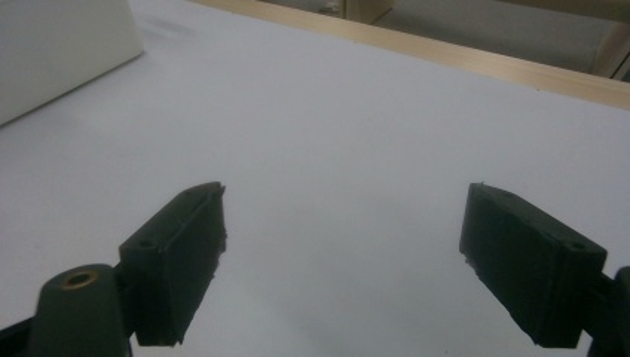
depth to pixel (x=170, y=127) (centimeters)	30
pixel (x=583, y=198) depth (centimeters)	23
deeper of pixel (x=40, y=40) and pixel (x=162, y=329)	pixel (x=40, y=40)
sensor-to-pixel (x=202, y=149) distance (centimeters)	28
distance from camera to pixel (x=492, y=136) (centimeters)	28
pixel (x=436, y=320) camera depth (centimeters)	18
